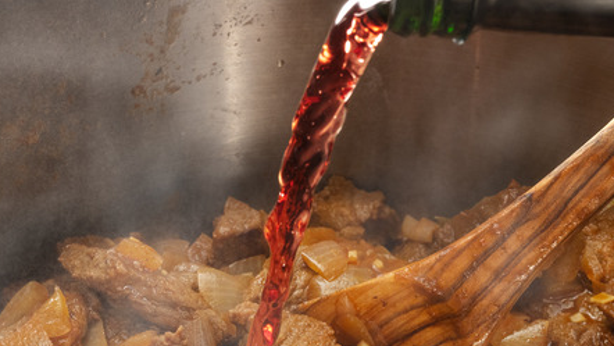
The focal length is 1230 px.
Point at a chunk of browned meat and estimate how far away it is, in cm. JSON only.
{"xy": [136, 285], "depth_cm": 33.4}
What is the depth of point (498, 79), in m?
0.355
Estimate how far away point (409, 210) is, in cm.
37.8
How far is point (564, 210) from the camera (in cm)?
31.4
